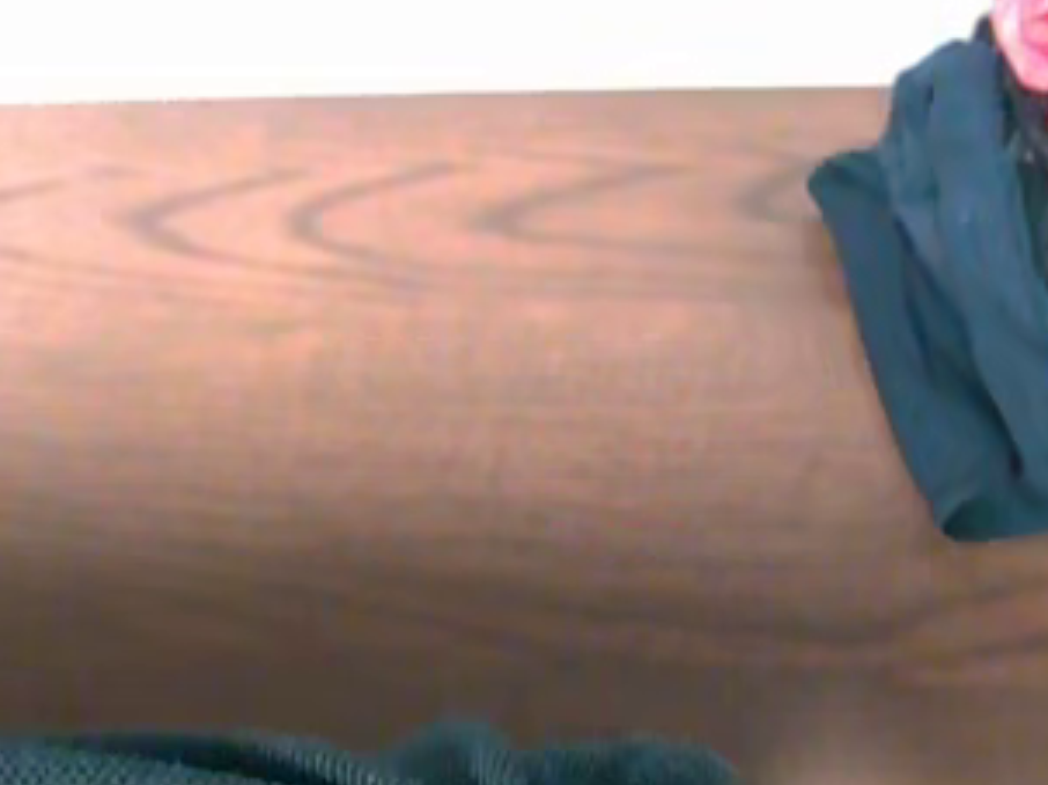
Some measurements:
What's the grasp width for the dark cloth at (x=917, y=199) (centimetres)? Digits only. 8.2
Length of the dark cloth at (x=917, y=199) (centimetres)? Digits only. 20.7
